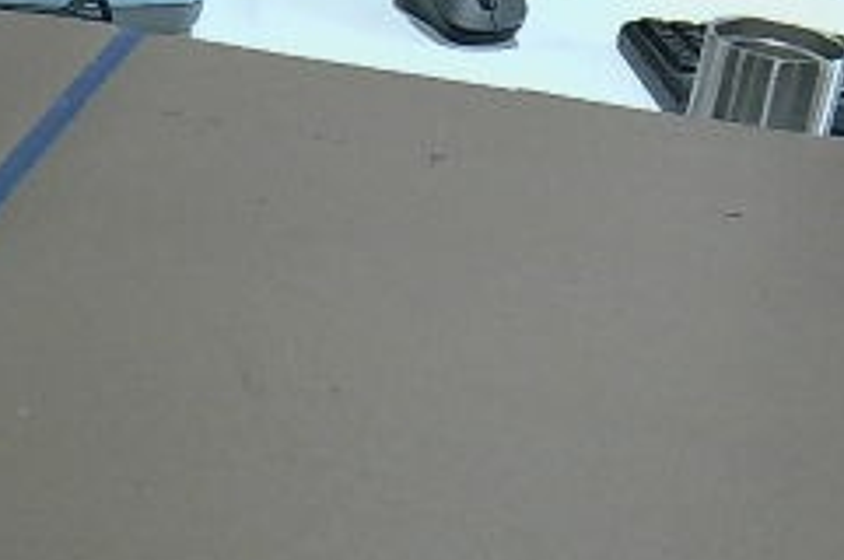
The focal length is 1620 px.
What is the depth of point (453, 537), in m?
0.36
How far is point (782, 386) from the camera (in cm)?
43.8
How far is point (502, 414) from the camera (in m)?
0.41
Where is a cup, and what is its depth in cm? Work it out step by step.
Position in the image: (772, 75)
Edges: (700, 64), (838, 84)
Apparent size = sqrt((838 - 700)**2 + (84 - 64)**2) = 139 px
Real size ~ 5.4 cm
Distance = focal length * real size / apparent size = 1620 * 5.4 / 139 = 62.9 cm
